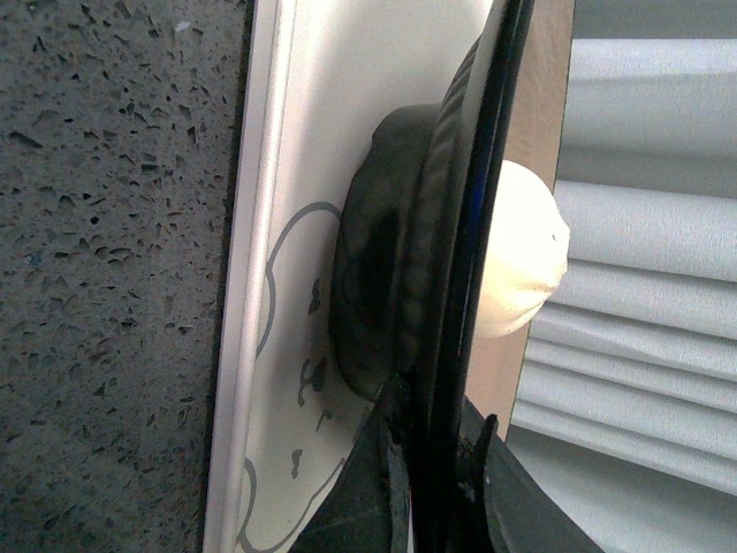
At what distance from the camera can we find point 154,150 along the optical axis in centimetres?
8.5

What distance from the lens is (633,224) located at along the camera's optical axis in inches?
12.41

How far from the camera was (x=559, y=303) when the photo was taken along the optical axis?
35.2 centimetres

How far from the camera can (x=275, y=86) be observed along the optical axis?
0.10 metres

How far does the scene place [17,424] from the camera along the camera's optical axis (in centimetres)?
7.2

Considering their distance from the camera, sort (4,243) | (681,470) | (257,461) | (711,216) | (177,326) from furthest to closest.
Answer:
(681,470)
(711,216)
(257,461)
(177,326)
(4,243)

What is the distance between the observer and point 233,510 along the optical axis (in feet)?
0.36

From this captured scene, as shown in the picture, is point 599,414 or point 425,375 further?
point 599,414

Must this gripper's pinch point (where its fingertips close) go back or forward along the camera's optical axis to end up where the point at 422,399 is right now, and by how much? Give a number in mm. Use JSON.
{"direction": "back", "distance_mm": 25}

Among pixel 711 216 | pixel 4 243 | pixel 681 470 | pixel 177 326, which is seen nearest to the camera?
pixel 4 243

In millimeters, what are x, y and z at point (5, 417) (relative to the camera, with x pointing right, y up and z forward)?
(-56, -21, 70)

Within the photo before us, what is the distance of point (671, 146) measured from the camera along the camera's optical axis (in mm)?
312

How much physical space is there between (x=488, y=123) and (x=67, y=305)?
7.3 centimetres

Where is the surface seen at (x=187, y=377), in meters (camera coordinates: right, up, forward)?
(-0.040, -0.021, 0.101)

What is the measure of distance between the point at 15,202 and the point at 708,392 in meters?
0.38

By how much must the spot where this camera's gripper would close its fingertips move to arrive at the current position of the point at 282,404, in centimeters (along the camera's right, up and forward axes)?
(-3.1, -1.1, 2.5)

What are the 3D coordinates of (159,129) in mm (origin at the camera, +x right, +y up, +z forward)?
(-39, 28, 85)

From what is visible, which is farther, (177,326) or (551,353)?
(551,353)

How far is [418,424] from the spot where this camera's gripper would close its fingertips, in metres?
0.03

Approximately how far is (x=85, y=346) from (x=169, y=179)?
1.35 inches

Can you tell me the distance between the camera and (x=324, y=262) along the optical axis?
5.07 inches

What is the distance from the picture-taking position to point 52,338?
7.4 cm

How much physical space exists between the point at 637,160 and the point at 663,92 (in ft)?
0.18

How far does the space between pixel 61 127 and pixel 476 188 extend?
0.06m

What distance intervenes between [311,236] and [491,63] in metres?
0.07

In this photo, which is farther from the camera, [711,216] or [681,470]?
[681,470]

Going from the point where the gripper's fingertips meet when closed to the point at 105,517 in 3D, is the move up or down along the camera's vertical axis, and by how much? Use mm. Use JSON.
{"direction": "down", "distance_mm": 24}
